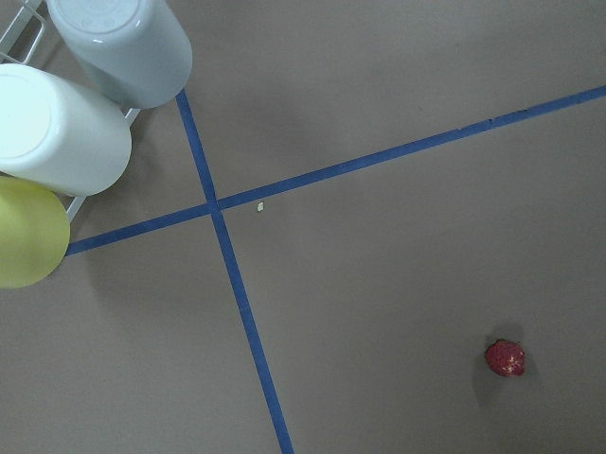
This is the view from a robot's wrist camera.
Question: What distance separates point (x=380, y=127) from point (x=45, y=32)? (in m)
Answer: About 0.310 m, straight-line.

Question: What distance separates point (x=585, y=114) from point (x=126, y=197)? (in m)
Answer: About 0.430 m, straight-line.

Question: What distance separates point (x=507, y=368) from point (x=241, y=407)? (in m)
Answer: About 0.229 m, straight-line.

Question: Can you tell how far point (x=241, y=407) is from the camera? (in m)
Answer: About 0.382 m from the camera.

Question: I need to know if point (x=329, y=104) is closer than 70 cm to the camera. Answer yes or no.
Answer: yes

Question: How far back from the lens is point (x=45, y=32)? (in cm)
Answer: It's about 38.9 cm away.

